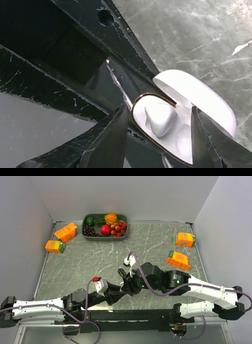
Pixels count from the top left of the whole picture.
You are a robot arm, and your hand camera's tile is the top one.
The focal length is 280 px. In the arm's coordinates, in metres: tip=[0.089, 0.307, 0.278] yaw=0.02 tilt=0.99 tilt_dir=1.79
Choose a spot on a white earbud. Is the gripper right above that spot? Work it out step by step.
White earbud: pixel (163, 117)
Going straight down, the gripper lands at: (158, 114)
Error right in the image ≈ 0.003 m
Error up in the image ≈ -0.001 m
Image right, in the arm's axes = (cos(yaw), sin(yaw)) = (cos(0.02), sin(0.02)) = (1.000, 0.020)
Image up, in the arm's axes = (-sin(yaw), cos(yaw)) = (-0.020, 1.000)
Move = error right * image right + error up * image up = 0.003 * (1.000, 0.020) + (-0.001) * (-0.020, 1.000) = (0.003, -0.001) m
Target = tip + move = (0.089, 0.307) + (0.003, -0.001) = (0.092, 0.306) m
Distance to move = sqrt(0.003^2 + (-0.001)^2) = 0.003 m
Lined up (within 0.02 m)? 0.003 < 0.02, so yes
